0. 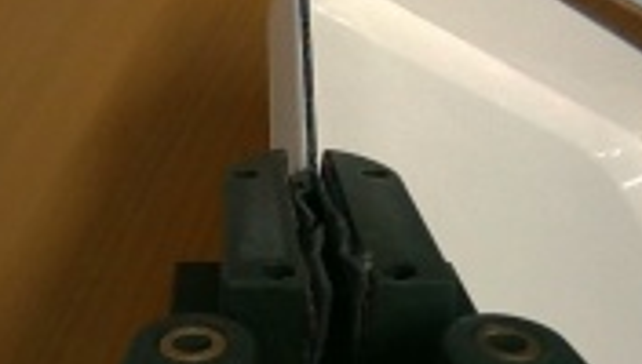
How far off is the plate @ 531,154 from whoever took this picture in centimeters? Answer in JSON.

{"result_cm": 21}

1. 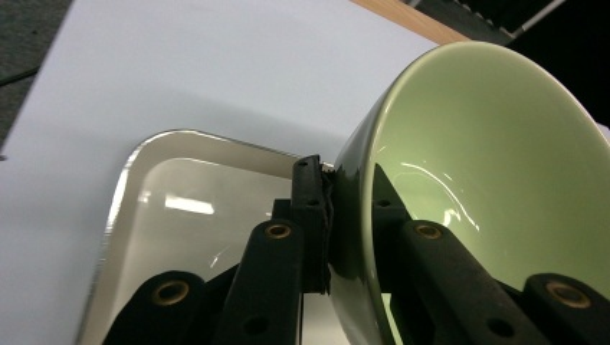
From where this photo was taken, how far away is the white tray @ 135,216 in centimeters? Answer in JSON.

{"result_cm": 15}

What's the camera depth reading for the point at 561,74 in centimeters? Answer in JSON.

{"result_cm": 112}

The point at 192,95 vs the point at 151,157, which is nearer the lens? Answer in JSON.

{"result": "point at 151,157"}

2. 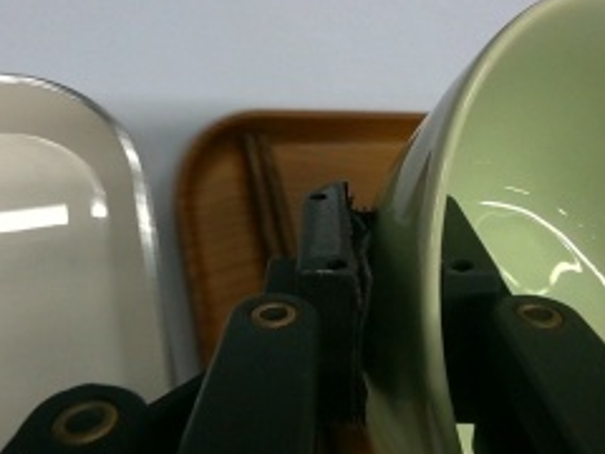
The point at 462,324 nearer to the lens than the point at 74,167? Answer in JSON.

{"result": true}

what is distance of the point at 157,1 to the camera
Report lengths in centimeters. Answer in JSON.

{"result_cm": 19}

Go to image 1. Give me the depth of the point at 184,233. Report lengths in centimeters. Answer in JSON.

{"result_cm": 16}

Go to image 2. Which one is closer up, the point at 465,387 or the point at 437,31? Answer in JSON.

{"result": "point at 465,387"}

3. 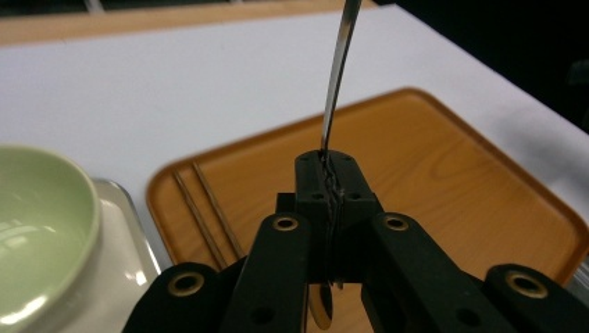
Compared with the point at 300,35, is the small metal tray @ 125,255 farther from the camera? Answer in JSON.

{"result": false}

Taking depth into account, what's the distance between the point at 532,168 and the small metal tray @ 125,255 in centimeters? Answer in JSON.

{"result_cm": 46}

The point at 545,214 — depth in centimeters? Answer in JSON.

{"result_cm": 33}

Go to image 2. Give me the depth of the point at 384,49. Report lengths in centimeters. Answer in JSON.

{"result_cm": 23}

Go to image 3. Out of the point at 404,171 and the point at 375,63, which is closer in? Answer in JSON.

{"result": "point at 404,171"}

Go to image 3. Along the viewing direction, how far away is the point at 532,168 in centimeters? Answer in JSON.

{"result_cm": 38}

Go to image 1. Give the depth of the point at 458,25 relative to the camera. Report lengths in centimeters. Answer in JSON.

{"result_cm": 202}

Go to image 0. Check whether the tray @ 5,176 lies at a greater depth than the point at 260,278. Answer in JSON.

{"result": true}

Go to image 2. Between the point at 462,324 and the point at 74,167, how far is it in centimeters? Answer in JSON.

{"result_cm": 13}

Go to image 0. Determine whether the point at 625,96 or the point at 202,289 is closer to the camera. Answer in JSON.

{"result": "point at 202,289"}

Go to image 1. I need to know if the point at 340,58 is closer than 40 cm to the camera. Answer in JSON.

{"result": true}

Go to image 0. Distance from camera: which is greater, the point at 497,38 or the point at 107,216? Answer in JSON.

{"result": "point at 497,38"}

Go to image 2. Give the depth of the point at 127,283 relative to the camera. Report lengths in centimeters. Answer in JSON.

{"result_cm": 15}

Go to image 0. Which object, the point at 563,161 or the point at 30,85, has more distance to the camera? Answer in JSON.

{"result": "point at 563,161"}

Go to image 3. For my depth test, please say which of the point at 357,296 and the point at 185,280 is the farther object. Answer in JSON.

{"result": "point at 357,296"}

